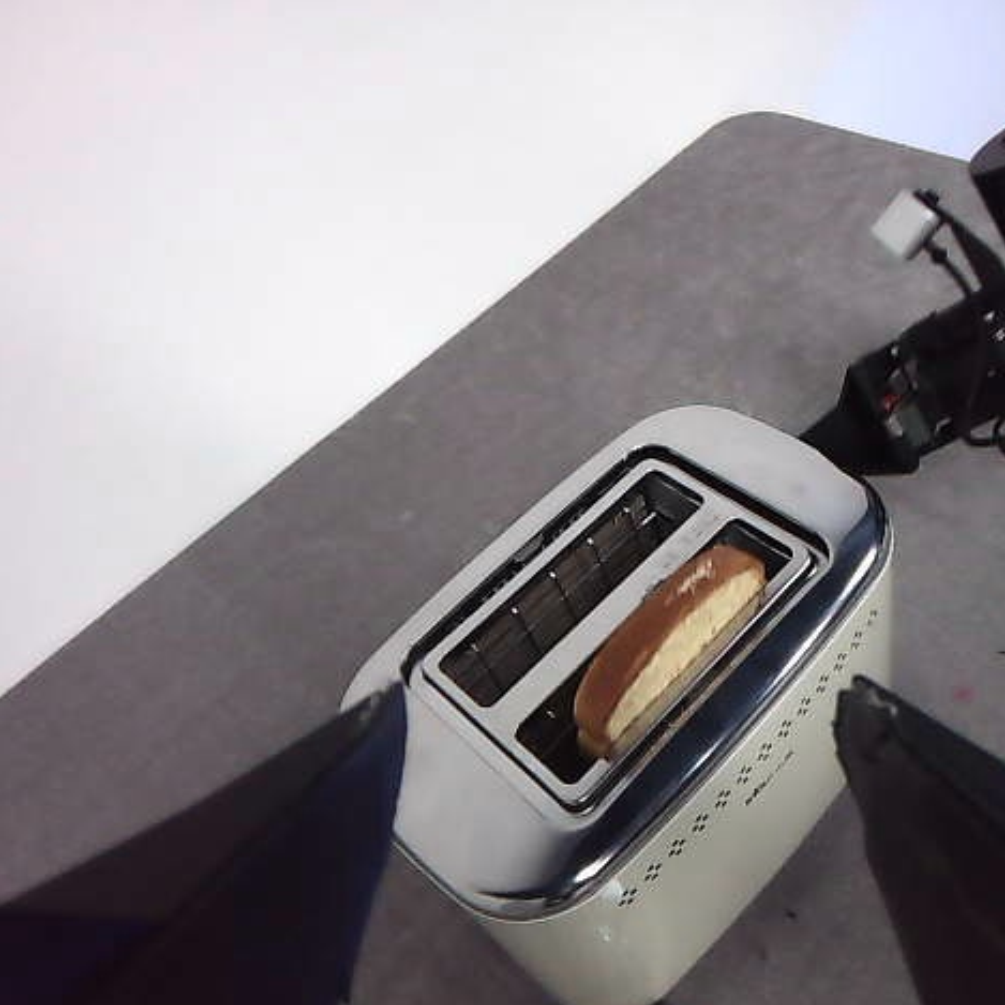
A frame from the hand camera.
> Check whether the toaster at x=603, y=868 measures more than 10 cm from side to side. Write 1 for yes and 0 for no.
1
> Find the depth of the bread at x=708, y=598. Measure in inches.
15.6 in
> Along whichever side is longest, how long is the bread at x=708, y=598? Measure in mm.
101 mm
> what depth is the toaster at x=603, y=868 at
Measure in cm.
35.8 cm
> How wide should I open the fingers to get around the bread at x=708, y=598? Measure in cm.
3.4 cm
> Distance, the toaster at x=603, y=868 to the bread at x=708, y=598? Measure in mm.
111 mm
